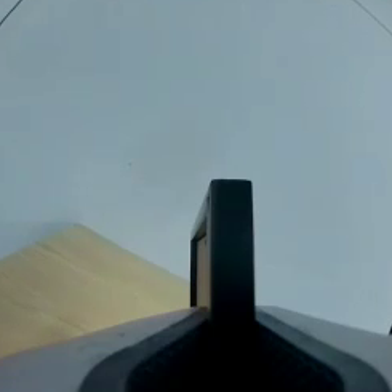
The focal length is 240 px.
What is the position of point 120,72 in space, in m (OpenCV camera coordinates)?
(-0.246, -0.388, 0.706)

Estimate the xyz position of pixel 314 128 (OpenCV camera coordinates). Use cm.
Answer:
(42.2, -24.1, 78.1)

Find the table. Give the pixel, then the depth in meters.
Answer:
(37, 301), 0.335 meters

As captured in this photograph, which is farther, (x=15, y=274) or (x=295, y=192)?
(x=295, y=192)

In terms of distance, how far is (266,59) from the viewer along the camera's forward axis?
29.38 inches

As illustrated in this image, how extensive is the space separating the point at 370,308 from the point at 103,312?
1085mm

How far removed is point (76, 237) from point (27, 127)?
0.399 m

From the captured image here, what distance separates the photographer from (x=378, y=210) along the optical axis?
0.832 meters

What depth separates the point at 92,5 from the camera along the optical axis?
2.213 feet

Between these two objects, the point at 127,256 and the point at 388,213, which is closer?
the point at 127,256

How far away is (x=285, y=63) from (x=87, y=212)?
0.840 metres

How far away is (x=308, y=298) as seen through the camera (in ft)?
2.711

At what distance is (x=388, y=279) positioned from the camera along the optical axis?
2.844 ft

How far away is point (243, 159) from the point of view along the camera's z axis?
2.507 ft

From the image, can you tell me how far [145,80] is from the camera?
71.5cm

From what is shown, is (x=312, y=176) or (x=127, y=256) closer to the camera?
(x=127, y=256)

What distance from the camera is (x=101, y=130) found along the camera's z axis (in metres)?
0.714

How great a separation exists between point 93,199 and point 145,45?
0.519m
